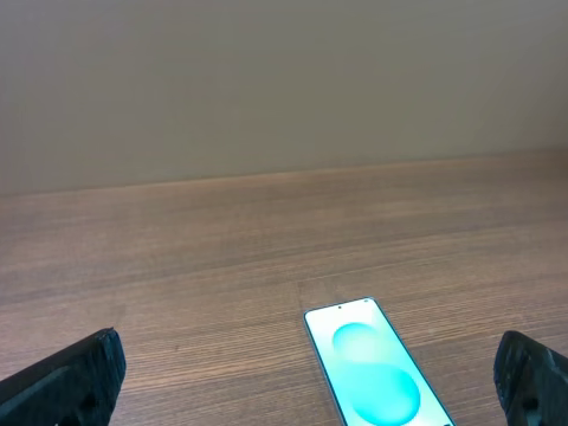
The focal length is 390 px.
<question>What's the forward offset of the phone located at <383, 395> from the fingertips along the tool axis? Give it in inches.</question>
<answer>Approximately 4.5 inches.</answer>
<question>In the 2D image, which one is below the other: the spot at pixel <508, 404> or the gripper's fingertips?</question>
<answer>In the 2D image, the spot at pixel <508, 404> is below the gripper's fingertips.</answer>
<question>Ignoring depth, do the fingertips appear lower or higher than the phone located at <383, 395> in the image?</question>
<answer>The fingertips are higher in the image.</answer>
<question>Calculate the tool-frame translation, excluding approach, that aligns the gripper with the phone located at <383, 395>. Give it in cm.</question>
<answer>It's 4.9 centimetres to the right and 16.1 centimetres down in the gripper's frame.</answer>
